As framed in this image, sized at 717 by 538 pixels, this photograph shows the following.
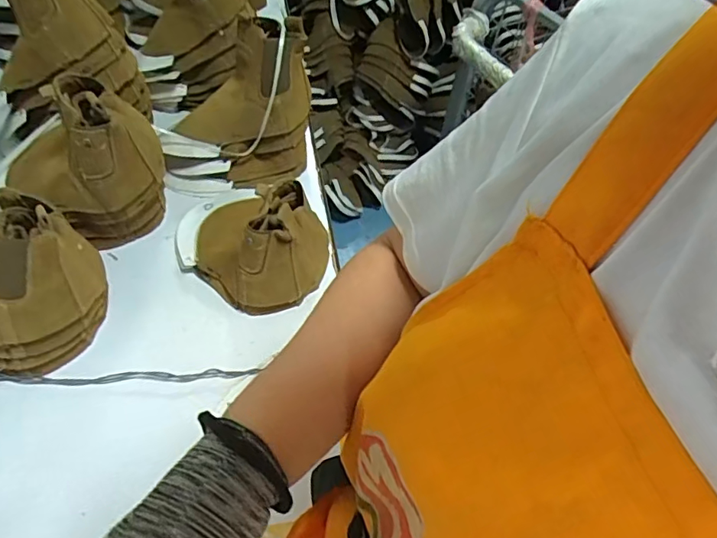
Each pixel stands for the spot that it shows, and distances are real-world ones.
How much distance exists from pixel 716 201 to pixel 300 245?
54.9 centimetres

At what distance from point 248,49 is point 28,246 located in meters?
0.449

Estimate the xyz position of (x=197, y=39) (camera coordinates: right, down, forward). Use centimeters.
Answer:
(-28.4, -40.5, 92.1)

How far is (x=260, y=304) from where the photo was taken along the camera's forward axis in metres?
0.701

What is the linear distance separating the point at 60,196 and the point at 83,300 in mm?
158

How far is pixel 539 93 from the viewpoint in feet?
0.790

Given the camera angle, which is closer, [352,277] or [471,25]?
[352,277]

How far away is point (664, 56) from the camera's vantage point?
0.193 m

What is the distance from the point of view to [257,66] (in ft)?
2.672

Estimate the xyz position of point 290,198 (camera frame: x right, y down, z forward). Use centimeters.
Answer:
(-8.8, -9.2, 68.3)

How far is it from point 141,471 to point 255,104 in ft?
1.785

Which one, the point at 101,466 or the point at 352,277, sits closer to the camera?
the point at 352,277

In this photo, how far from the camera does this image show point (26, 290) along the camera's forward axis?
1.850 ft

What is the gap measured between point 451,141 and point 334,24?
1.830 m

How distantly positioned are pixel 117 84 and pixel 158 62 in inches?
5.14

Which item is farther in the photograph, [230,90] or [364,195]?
[364,195]

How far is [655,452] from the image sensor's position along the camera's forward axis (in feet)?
0.549

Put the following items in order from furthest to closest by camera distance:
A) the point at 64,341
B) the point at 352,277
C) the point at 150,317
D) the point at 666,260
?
the point at 150,317 → the point at 64,341 → the point at 352,277 → the point at 666,260

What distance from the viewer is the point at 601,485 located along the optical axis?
0.585 feet

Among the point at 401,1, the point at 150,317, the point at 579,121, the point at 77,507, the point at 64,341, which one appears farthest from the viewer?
the point at 401,1

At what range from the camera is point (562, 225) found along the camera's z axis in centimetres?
20.9

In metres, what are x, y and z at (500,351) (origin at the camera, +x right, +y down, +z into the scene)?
(0.061, 0.035, 0.223)

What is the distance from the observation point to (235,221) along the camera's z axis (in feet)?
2.585
